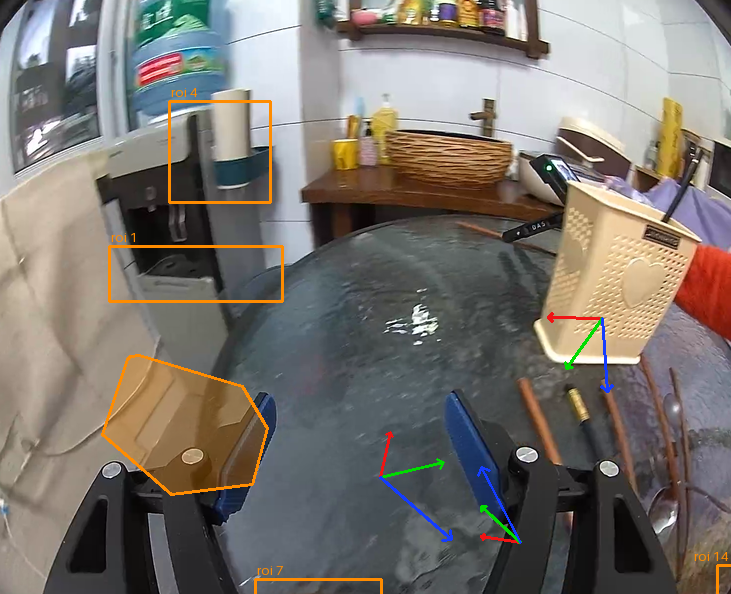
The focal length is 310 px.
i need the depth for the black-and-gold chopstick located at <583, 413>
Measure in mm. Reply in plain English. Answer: 188 mm, roughly.
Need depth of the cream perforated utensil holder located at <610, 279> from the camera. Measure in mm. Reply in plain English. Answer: The cream perforated utensil holder located at <610, 279> sits about 188 mm away.
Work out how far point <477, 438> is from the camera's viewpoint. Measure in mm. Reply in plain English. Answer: Roughly 82 mm from the viewpoint.
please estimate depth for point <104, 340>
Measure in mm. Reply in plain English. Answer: That's 626 mm.
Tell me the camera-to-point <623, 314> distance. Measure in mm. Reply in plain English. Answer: It's roughly 204 mm from the lens.
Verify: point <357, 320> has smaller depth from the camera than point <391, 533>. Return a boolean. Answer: false
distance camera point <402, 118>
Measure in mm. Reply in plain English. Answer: Approximately 1003 mm.
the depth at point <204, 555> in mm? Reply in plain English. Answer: I'd say 37 mm.
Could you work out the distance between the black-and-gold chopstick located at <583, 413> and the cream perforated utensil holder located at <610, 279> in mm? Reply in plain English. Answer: They're about 111 mm apart.
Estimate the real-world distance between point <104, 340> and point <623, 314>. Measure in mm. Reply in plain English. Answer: Around 1072 mm.
